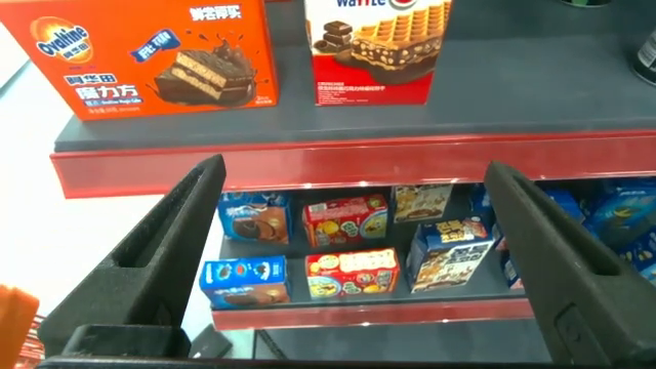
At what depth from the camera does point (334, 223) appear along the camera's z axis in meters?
0.554

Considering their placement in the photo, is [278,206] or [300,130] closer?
[300,130]

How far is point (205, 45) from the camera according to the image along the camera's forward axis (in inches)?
9.17

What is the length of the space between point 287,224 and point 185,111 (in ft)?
1.078

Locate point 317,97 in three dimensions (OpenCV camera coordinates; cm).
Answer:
(-0.7, -7.0, 27.2)

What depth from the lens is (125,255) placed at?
0.082 m

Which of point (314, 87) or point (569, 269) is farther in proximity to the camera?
point (314, 87)

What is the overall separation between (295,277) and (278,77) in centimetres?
35.8

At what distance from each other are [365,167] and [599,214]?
0.500 metres

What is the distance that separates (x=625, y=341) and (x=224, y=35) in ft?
0.801

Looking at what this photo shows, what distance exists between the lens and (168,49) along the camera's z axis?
23.4cm

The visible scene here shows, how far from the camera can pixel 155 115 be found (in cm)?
27.5

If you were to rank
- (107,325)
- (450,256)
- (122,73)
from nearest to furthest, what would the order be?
(107,325), (122,73), (450,256)

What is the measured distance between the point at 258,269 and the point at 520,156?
36.4 cm

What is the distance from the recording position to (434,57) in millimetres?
247

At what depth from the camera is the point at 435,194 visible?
0.572 meters

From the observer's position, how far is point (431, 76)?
259 millimetres

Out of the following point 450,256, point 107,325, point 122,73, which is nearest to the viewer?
point 107,325

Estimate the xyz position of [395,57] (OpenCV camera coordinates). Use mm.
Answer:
(50, -92, 246)

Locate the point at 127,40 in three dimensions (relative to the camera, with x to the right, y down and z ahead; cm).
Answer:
(-13.3, -9.7, 22.8)

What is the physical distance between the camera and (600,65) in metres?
0.323

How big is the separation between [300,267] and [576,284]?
0.519m

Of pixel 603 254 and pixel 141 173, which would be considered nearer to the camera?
pixel 603 254
